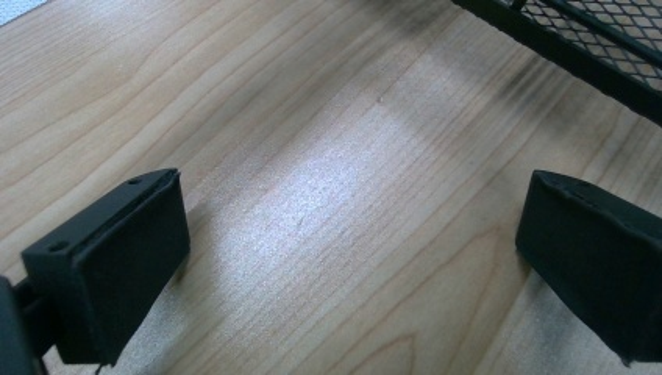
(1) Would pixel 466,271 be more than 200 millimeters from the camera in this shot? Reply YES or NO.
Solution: NO
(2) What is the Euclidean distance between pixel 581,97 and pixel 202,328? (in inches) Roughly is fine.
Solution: 7 inches
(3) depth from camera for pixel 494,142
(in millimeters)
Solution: 145 millimeters
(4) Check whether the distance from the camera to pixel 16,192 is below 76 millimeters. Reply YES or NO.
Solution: NO
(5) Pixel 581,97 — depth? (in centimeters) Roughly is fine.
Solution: 15 centimeters
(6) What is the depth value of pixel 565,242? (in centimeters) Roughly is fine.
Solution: 8 centimeters
